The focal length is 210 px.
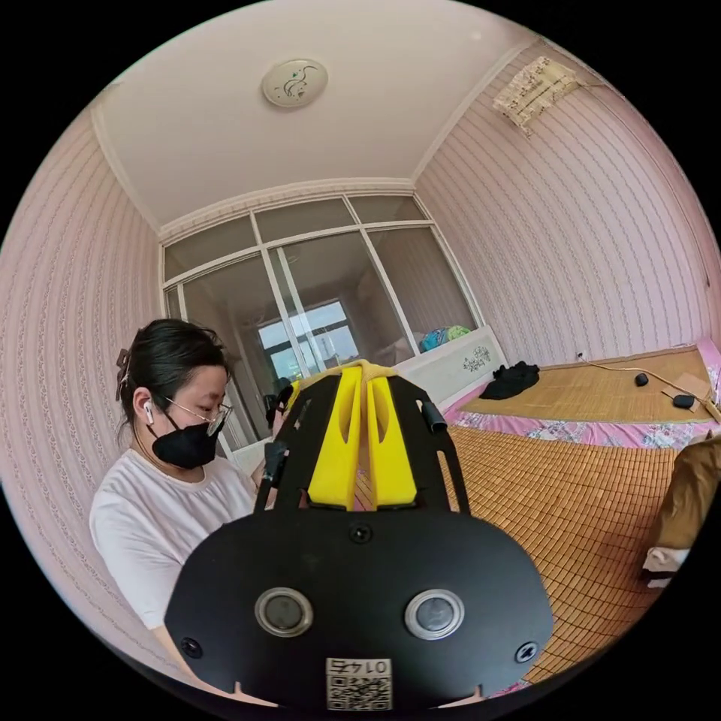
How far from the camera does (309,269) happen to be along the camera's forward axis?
1930 millimetres

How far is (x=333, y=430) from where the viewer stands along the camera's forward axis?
0.259ft

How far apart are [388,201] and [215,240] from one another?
2.063 m

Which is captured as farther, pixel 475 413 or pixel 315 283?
pixel 315 283

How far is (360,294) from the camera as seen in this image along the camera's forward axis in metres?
2.114

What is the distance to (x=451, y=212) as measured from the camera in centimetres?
190.7

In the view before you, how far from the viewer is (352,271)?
2.076 meters

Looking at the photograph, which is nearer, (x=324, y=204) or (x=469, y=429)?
(x=469, y=429)

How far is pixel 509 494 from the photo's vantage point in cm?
66.8

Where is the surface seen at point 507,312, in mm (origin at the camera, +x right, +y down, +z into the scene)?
(1522, -577, 1829)

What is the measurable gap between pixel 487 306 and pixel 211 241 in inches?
116.87

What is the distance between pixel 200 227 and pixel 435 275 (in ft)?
8.573

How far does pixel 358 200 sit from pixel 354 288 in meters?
1.161

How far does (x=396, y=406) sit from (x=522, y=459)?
115.9 cm

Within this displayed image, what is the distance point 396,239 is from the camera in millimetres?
2185

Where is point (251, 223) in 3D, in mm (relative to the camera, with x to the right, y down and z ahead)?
(-1097, -1450, 1662)

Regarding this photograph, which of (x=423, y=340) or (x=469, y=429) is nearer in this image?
(x=469, y=429)

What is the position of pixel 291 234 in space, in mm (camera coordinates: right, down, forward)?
(-696, -1336, 1809)

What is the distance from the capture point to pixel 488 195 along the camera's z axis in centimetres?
142.0

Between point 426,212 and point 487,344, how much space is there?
1.819 m

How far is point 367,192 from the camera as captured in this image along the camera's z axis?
2031mm
